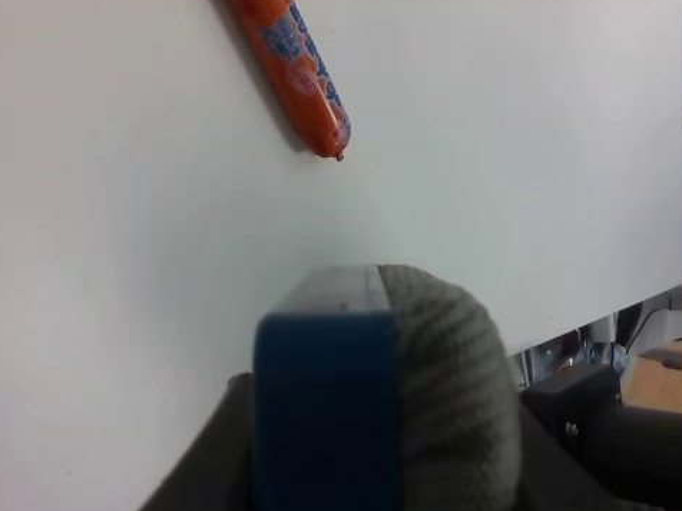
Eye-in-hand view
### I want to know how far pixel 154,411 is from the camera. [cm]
Approximately 43.3cm.

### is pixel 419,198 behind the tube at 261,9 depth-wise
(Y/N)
Y.

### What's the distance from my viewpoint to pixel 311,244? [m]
Approximately 0.508m.

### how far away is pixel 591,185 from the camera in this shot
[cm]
Approximately 75.3cm.

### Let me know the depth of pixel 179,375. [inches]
Approximately 17.5in.

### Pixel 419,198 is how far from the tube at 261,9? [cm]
Approximately 18.6cm.

